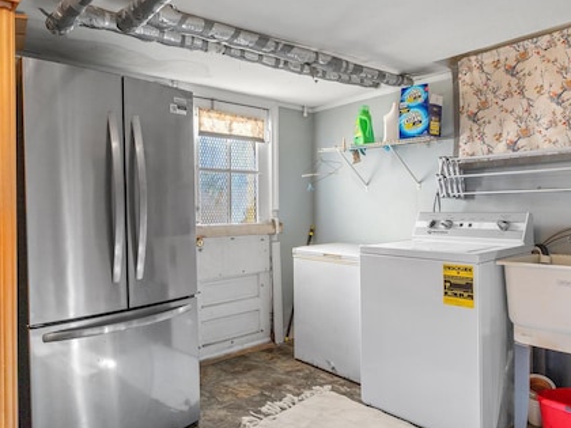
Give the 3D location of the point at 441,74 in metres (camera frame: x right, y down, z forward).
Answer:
(1.12, -1.02, 3.26)

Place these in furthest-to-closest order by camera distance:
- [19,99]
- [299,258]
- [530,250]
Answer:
[299,258] → [530,250] → [19,99]

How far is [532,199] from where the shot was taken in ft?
9.29

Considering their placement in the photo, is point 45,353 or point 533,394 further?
point 533,394

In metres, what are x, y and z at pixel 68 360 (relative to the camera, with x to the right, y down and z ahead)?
(-0.98, 0.66, 1.92)

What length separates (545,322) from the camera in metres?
2.23

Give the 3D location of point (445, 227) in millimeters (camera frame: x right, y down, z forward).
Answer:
(1075, 91, 3043)

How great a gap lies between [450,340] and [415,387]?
390 millimetres

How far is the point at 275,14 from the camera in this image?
7.19ft

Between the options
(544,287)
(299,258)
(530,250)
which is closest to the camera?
(544,287)

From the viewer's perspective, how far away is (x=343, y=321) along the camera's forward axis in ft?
10.7

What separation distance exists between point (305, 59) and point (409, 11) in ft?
2.08

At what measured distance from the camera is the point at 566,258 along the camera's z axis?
8.52 feet

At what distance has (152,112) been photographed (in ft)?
7.42

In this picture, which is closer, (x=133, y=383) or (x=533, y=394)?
(x=133, y=383)

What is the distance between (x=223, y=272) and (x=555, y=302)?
7.59ft

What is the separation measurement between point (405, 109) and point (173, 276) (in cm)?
200

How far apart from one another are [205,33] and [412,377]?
218 cm

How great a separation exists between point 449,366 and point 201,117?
8.08 ft

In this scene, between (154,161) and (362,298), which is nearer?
(154,161)

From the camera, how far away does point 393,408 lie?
2651 millimetres

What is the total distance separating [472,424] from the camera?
2317 mm

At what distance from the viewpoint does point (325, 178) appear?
4196 mm
